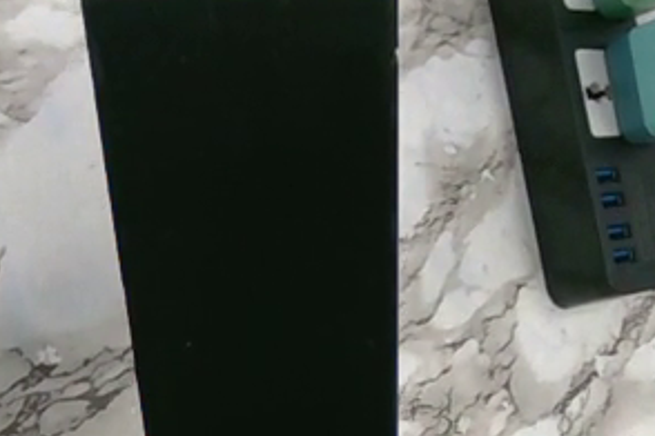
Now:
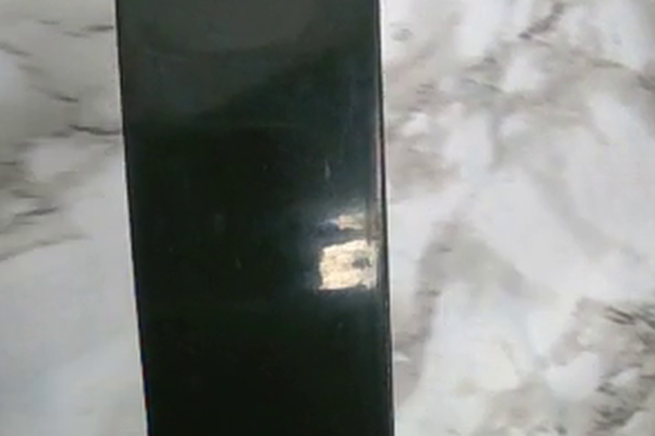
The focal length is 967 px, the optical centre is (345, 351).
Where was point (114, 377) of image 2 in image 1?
hidden
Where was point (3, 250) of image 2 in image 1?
hidden
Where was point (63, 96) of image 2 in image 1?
out of view
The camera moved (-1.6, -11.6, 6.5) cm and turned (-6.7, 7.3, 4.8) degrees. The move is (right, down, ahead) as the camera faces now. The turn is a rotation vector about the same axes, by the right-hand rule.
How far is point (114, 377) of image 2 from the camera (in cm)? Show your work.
Same point in image 1: hidden, so can't triangulate
Depth ≈ 23.7 cm
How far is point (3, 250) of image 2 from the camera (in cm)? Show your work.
Same point in image 1: hidden, so can't triangulate
Depth ≈ 22.2 cm
